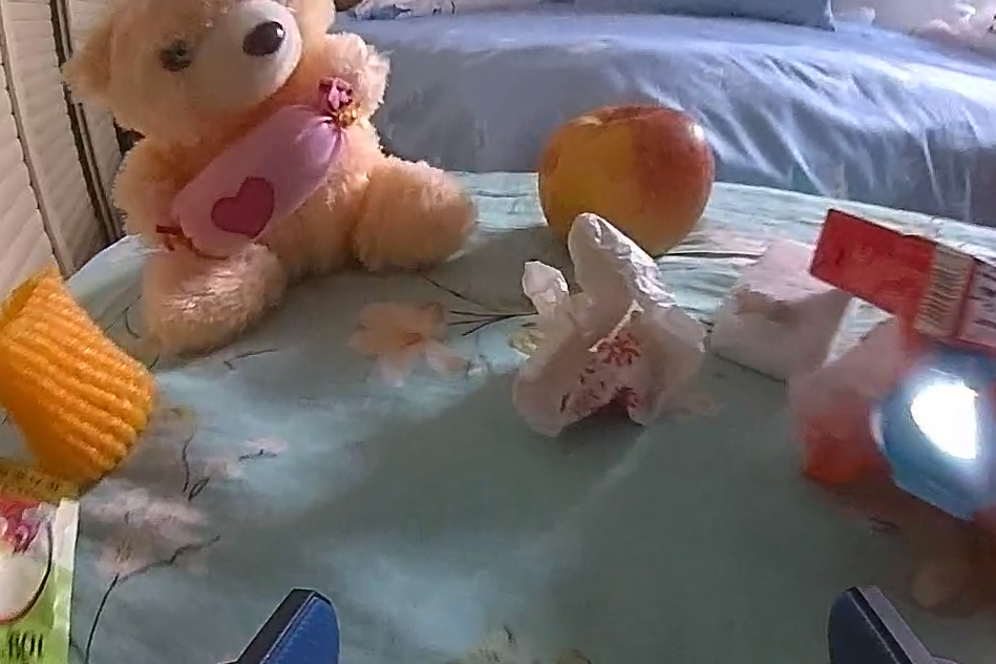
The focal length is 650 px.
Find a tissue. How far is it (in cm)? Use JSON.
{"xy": [618, 343], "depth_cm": 23.1}
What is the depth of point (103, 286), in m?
0.356
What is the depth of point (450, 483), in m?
0.226
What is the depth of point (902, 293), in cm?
19.9
